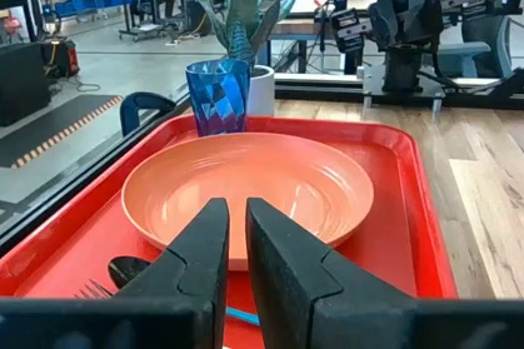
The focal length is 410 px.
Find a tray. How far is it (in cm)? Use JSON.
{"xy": [60, 257], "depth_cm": 37.8}
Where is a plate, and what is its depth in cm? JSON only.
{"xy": [280, 168], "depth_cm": 48.6}
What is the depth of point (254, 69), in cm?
68.4
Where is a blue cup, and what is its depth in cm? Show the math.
Location: (219, 76)
Edges: (191, 99), (247, 93)
Span in the image = sqrt((247 - 191)^2 + (99 - 93)^2) = 56 px
Actual span ≈ 7.5 cm
Distance from the camera = focal length * actual span / span in the image = 410 * 7.5 / 56 = 54.9 cm
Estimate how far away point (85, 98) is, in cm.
412.5
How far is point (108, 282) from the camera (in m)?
0.34
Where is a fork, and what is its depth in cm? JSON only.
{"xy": [91, 287], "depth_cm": 33.8}
